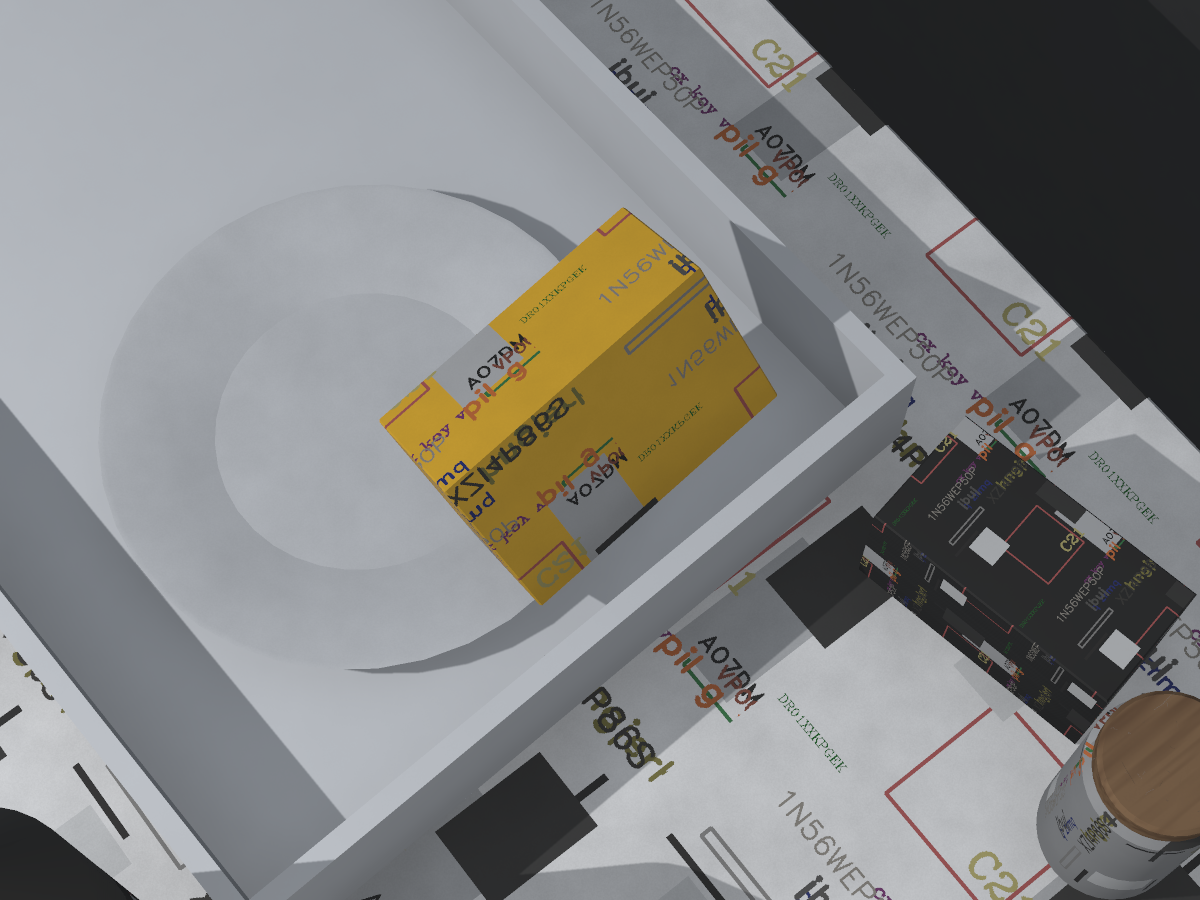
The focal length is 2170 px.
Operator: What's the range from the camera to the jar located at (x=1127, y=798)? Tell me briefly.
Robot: It's about 884 mm away.
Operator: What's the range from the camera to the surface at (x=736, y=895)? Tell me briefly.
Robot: It's about 1011 mm away.
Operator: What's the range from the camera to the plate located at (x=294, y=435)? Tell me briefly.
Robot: It's about 1092 mm away.
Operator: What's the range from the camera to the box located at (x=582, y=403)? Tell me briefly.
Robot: It's about 971 mm away.
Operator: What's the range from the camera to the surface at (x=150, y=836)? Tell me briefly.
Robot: It's about 1026 mm away.
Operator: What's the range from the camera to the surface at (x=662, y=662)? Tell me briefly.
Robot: It's about 1053 mm away.
